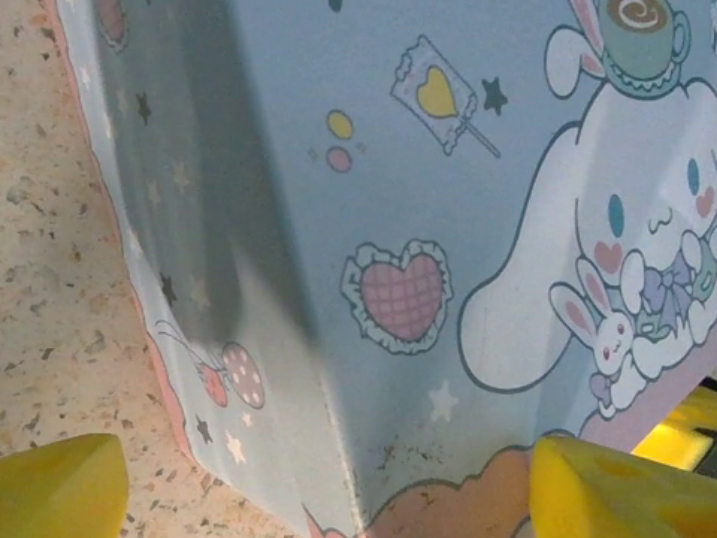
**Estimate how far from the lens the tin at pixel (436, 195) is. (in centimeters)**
It's 8.1 cm away.

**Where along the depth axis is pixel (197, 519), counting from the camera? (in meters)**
It's roughly 0.139 m from the lens.

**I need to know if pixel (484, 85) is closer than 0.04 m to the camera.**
no

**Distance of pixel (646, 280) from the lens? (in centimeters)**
12.0 cm, roughly.

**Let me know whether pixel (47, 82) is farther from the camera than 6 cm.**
yes

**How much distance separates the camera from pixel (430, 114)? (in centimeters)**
About 8.1 cm.

